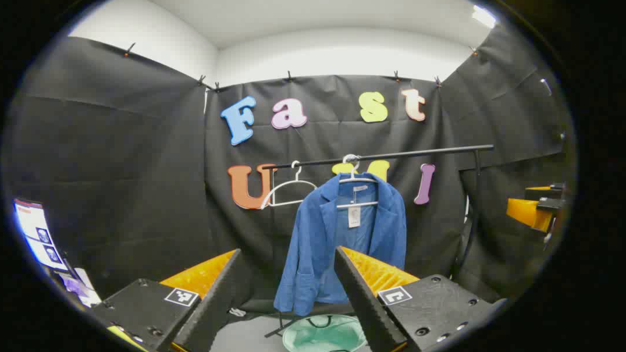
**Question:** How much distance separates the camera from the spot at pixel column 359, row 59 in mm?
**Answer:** 1388

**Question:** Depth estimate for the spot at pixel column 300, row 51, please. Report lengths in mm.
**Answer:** 1493

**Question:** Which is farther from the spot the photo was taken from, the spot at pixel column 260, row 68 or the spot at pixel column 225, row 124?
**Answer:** spot at pixel column 260, row 68

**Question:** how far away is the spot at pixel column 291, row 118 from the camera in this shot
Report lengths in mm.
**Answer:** 1072

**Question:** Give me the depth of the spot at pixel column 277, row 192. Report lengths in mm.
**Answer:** 1061

